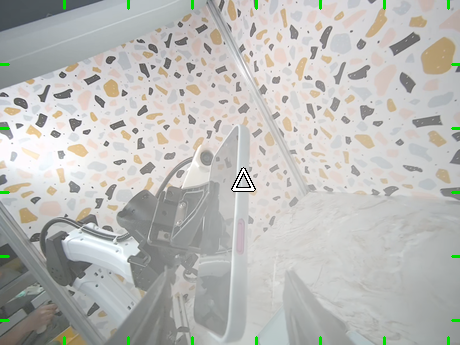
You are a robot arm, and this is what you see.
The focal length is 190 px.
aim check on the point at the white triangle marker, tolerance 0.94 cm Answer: No
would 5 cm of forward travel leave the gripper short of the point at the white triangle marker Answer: Yes
